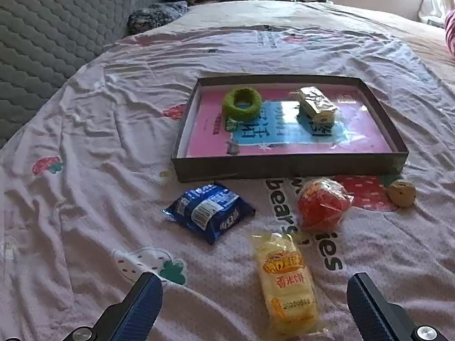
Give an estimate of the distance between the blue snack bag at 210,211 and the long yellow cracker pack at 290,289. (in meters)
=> around 0.116 meters
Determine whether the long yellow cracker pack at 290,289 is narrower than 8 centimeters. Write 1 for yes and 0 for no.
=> 1
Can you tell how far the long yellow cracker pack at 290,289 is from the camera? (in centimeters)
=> around 20.8 centimeters
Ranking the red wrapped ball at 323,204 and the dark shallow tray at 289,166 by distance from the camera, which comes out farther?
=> the dark shallow tray
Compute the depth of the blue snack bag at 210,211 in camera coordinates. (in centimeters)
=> around 27.8 centimeters
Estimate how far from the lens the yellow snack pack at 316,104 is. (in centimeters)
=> around 40.9 centimeters
